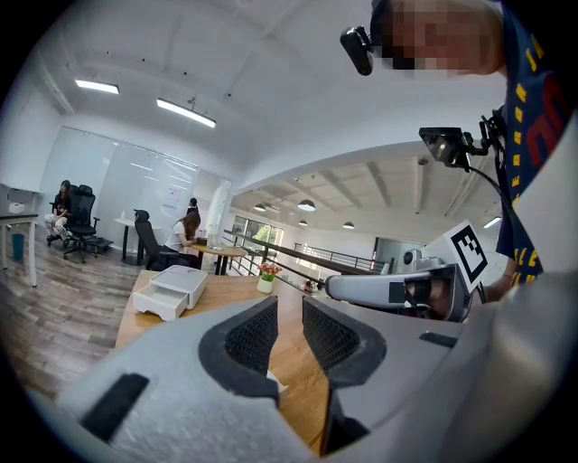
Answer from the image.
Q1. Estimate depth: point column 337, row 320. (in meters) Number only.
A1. 0.063

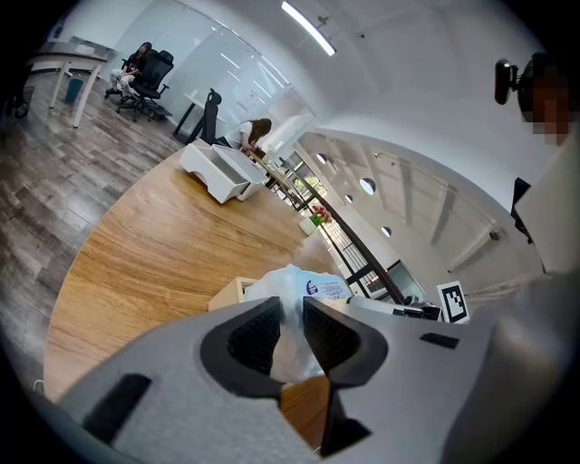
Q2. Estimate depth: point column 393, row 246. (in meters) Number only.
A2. 4.923

